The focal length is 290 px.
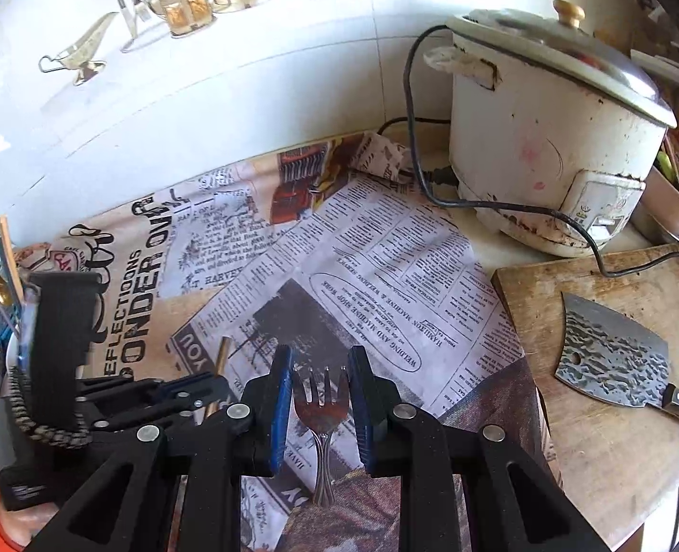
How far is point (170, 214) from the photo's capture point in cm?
38.5

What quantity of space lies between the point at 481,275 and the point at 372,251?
113mm

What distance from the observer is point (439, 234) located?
1.002 ft

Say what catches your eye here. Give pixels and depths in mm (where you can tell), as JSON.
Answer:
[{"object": "chopstick", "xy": [223, 354], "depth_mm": 253}, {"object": "white rice cooker", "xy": [554, 125]}, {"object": "metal fork", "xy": [323, 409], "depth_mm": 113}, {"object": "wooden cutting board", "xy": [611, 455]}, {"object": "black cord", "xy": [516, 206]}, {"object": "cleaver", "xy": [611, 364]}]

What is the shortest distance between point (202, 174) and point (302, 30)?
23.6cm

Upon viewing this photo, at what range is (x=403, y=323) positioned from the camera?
0.251 m

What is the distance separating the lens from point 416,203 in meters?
0.333

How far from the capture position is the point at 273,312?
27.2 cm

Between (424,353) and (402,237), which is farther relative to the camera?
(402,237)

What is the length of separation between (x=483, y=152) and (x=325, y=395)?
0.806 feet

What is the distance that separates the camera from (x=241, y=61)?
0.847ft

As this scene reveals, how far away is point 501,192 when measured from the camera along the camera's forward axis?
0.240 metres

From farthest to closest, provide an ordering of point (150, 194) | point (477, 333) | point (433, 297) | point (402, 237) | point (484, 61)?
point (150, 194)
point (402, 237)
point (433, 297)
point (477, 333)
point (484, 61)

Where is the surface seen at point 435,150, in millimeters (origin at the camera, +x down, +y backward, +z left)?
(-165, -352, -129)

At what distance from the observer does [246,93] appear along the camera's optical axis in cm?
29.3

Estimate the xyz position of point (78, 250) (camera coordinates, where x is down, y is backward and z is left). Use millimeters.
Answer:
(-50, -371, 462)

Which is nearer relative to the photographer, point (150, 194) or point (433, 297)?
point (433, 297)

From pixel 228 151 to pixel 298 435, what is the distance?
0.346 metres
